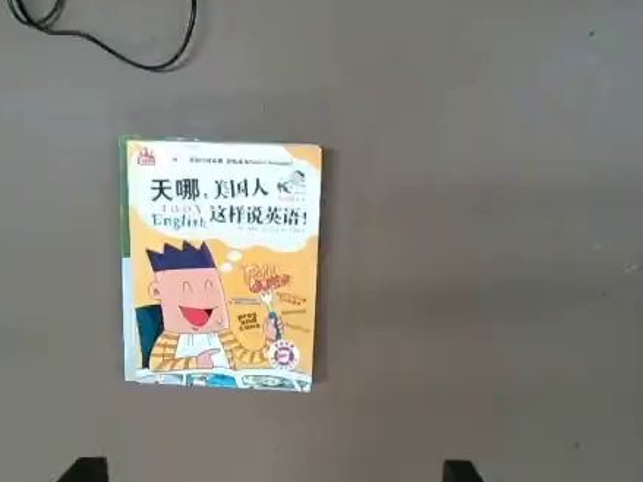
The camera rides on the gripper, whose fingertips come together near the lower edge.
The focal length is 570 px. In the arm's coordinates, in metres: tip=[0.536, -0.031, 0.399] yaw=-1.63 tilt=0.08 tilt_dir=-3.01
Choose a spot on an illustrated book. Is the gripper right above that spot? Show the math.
Illustrated book: at (223, 276)
Spot straight below the gripper: (300, 252)
Offset right in the image ≈ -0.073 m
Offset up in the image ≈ -0.022 m
Image right, in the arm's axes = (cos(yaw), sin(yaw)) = (cos(-1.63), sin(-1.63)) = (-0.059, -0.998)
Image up, in the arm's axes = (-sin(yaw), cos(yaw)) = (0.998, -0.059)
Move = offset right × image right + offset up × image up = -0.073 × (-0.059, -0.998) + (-0.022) × (0.998, -0.059) = (-0.018, 0.074) m
Target = tip + move = (0.536, -0.031) + (-0.018, 0.074) = (0.518, 0.043) m
Length of the move = √((-0.018)² + 0.074²) = 0.076 m
Lined up (within 0.02 m)? 0.076 ≥ 0.02, so no
